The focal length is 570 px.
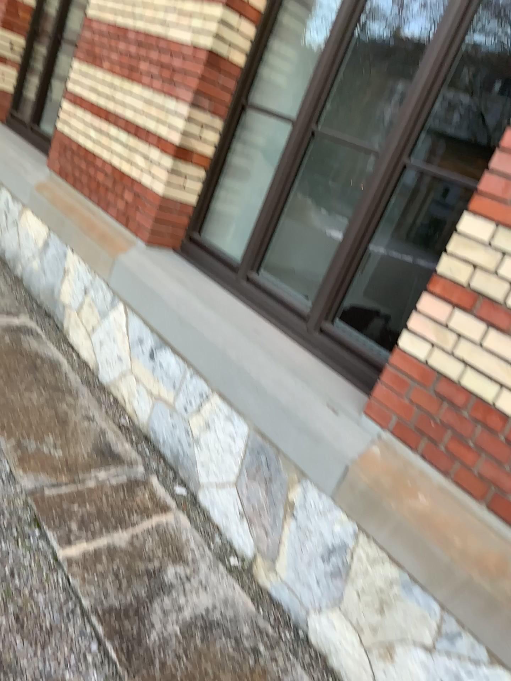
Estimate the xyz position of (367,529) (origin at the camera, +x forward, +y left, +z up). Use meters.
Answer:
(1.94, -0.39, -0.67)

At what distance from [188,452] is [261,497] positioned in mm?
503

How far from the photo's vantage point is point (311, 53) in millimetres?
3320

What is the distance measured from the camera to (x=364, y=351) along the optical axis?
8.16 feet

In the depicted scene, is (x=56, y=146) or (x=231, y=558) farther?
(x=56, y=146)

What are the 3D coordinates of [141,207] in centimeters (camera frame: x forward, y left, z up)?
(328, 66, 73)

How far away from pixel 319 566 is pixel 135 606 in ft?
2.20

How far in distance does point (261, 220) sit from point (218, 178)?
2.15ft

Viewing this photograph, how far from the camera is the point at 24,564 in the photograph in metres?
1.98

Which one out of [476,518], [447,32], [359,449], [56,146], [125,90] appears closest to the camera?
[476,518]

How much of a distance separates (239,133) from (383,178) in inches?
49.1

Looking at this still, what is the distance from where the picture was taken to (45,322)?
373 centimetres

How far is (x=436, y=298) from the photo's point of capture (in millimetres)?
1905

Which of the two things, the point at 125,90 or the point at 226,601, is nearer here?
the point at 226,601

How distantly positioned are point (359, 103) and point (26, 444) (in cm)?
368

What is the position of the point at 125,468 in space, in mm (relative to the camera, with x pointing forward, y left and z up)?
(2664, 610, -636)

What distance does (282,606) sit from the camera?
218cm

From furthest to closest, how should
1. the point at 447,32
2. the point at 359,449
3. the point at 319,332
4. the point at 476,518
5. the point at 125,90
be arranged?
the point at 125,90 > the point at 319,332 > the point at 447,32 > the point at 359,449 > the point at 476,518

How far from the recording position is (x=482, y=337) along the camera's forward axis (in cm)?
180

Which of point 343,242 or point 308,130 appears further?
point 308,130

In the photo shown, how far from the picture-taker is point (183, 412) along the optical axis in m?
2.72

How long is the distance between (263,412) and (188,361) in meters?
0.54

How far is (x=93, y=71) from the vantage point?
12.5ft
